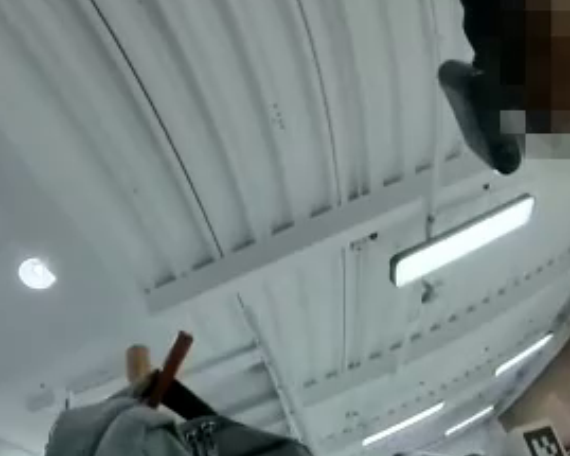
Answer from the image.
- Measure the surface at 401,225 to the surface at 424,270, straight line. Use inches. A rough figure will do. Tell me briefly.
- As the crow flies, the surface at 401,225 to the surface at 424,270 is 15 in.
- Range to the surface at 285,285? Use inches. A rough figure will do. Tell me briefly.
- In camera coordinates, the surface at 285,285 has a depth of 88 in.
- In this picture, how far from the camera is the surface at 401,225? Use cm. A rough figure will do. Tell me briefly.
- In camera coordinates, the surface at 401,225 has a depth of 240 cm.
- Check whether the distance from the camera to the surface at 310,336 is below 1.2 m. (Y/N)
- N
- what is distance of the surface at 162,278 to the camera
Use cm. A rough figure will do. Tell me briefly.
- From where the picture was taken, the surface at 162,278 is about 176 cm away.
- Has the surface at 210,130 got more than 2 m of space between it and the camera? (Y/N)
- N
